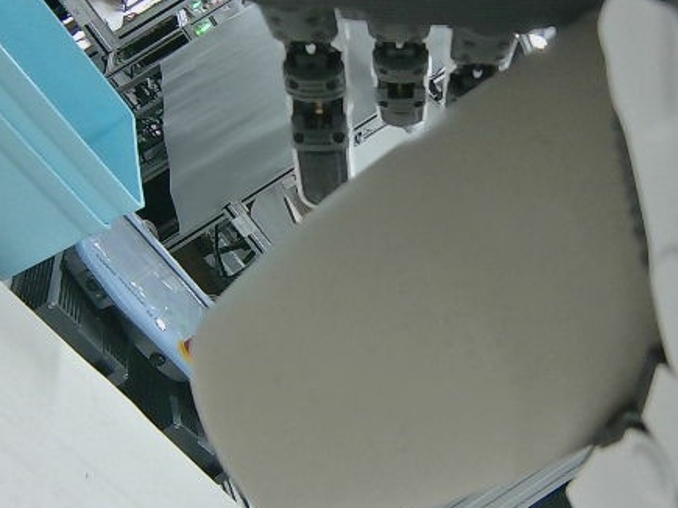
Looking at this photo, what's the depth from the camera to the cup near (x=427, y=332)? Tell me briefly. It's about 10.9 centimetres away.
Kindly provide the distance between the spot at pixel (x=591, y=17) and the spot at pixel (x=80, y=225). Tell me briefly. I get 56.8 centimetres.
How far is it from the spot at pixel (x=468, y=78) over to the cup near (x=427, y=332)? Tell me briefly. Around 9.4 centimetres, point to point.
